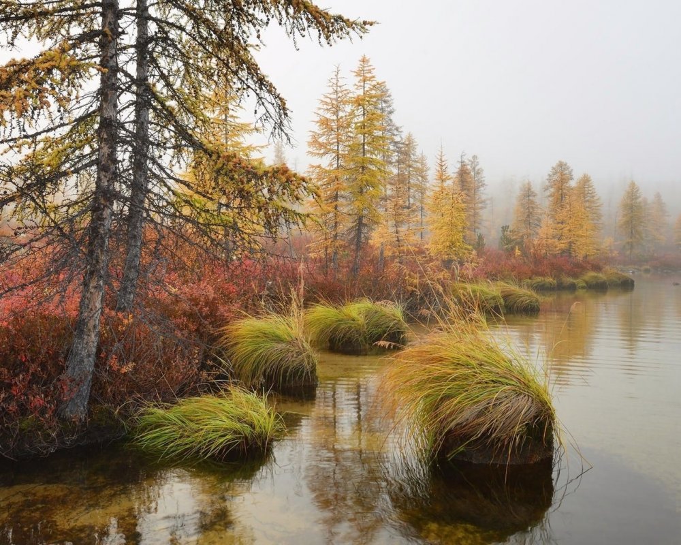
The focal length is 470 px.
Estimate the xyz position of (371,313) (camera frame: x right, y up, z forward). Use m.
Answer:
(0.76, -1.01, 11.45)

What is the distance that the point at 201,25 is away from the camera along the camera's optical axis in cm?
580

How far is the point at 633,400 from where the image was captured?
711 centimetres

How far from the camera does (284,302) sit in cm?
1007

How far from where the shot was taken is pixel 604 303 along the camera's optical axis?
21672mm

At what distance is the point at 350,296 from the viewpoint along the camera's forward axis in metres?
13.7

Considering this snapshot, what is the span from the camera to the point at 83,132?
18.4 feet

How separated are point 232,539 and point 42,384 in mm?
3055

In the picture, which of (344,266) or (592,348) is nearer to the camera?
(592,348)

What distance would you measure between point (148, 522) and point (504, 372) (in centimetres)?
358

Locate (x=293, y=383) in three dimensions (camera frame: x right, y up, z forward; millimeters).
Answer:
(-763, -1811, 7676)

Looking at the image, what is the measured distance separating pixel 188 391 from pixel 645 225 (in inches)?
3535

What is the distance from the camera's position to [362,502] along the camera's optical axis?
418cm

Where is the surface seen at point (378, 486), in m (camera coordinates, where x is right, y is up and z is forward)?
(0.36, -2.03, 4.44)

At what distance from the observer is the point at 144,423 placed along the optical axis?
5.38 m

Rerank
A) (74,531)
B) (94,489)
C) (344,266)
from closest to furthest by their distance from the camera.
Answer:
1. (74,531)
2. (94,489)
3. (344,266)

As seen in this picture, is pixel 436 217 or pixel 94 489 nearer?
pixel 94 489

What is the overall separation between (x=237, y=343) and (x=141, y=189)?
11.9 ft

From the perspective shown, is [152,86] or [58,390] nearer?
[58,390]

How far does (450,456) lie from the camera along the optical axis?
4.89 meters

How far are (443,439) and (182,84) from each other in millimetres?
6099

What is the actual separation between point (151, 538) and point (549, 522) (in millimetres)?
3182

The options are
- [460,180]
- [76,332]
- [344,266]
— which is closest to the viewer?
[76,332]
